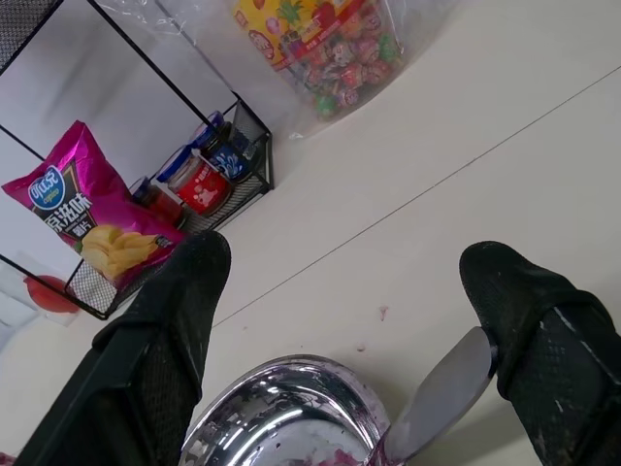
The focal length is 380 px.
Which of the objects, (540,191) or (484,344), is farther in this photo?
(540,191)

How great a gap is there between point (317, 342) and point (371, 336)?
3.7 centimetres

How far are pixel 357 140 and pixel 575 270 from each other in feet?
0.840

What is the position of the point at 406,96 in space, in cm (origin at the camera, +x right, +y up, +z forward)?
(9.8, 13.4, 37.2)

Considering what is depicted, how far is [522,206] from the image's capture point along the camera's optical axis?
191 mm

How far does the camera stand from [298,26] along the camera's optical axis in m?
0.384

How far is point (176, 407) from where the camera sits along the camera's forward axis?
71mm

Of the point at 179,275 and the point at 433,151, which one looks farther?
the point at 433,151

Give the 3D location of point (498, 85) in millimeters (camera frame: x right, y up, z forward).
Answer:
(142, 109, 279)

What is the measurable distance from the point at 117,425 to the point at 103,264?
0.487 m

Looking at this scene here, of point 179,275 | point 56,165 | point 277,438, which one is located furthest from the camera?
point 56,165

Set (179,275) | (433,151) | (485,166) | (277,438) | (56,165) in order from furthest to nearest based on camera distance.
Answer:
(56,165)
(433,151)
(485,166)
(277,438)
(179,275)

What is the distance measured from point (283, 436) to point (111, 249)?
1.251 feet

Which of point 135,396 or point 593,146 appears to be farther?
point 593,146

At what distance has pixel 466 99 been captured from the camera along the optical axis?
0.971 ft

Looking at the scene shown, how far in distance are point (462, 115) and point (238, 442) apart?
0.871 ft

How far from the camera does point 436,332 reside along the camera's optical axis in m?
0.171

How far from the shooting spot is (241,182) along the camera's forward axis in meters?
0.518

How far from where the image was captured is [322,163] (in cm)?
39.4

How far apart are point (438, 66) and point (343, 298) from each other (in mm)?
269

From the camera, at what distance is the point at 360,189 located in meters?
0.309

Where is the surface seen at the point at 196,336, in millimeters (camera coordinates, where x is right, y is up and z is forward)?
(-23, -22, 80)

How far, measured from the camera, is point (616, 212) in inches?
6.16
